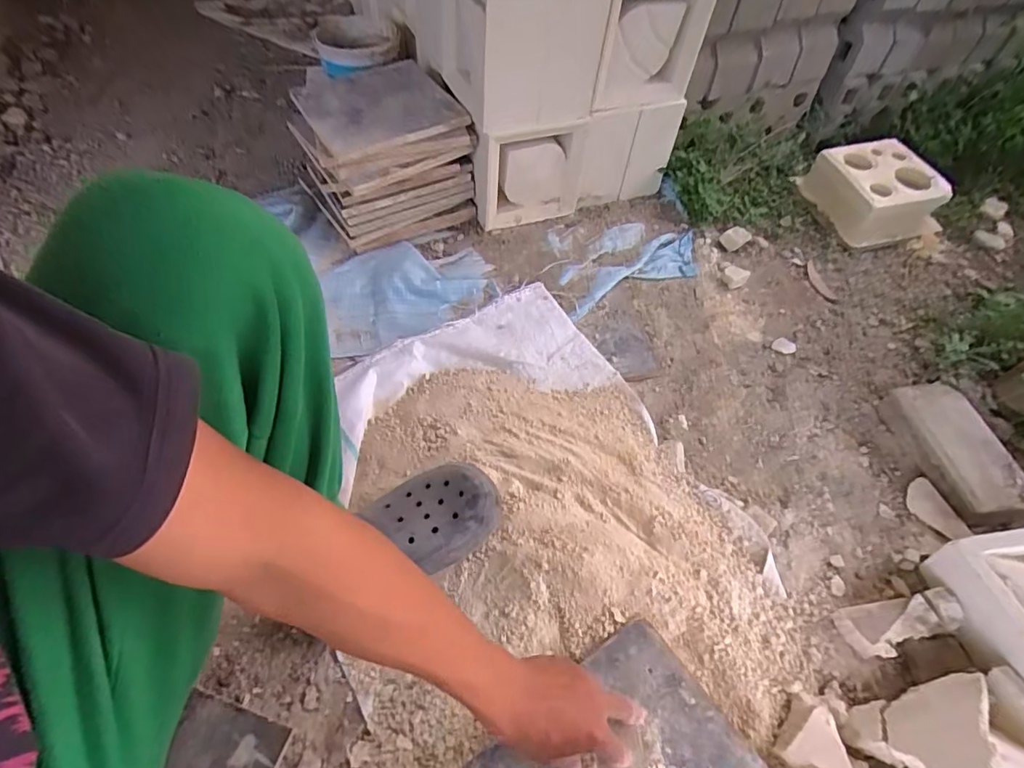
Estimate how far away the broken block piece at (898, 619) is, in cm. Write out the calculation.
Opposite edges: (843, 638), (962, 612)
Real span ≈ 14.8 cm
Span in pixels = √((962 - 843)² + (638 - 612)²) = 122 px
Focal length ≈ 520 px
Distance = focal length · real span / span in pixels = 520 · 14.8 / 122 = 63.1 cm
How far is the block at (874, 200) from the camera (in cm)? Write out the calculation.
Opposite edges: (822, 150), (923, 233)
Real span ≈ 29.5 cm
Span in pixels = √((923 - 822)² + (233 - 150)²) = 131 px
Distance = focal length · real span / span in pixels = 520 · 29.5 / 131 = 117.1 cm
